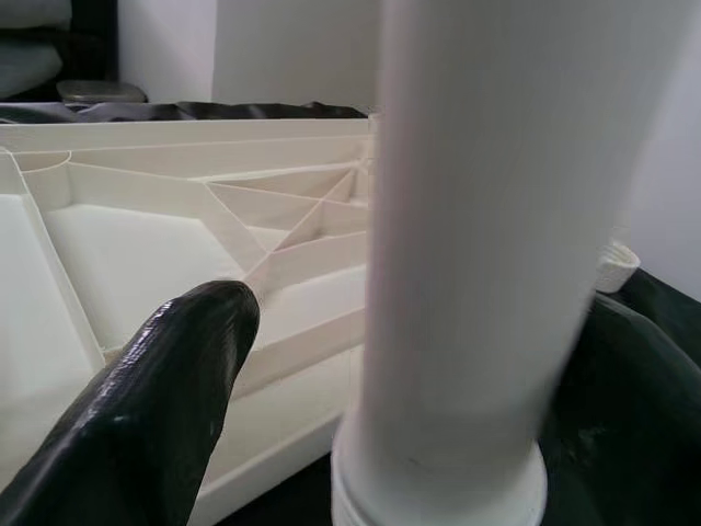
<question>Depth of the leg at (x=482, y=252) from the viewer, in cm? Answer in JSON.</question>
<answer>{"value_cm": 5.8}</answer>
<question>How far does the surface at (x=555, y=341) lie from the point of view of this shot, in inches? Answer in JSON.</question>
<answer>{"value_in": 2.7}</answer>
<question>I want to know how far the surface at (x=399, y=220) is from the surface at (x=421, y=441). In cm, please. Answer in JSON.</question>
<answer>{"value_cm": 3.8}</answer>
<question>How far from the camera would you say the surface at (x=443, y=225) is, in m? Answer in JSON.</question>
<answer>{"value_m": 0.059}</answer>
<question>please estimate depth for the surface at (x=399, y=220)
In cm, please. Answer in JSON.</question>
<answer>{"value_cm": 6.3}</answer>
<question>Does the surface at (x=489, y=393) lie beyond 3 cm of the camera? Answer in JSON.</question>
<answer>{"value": true}</answer>
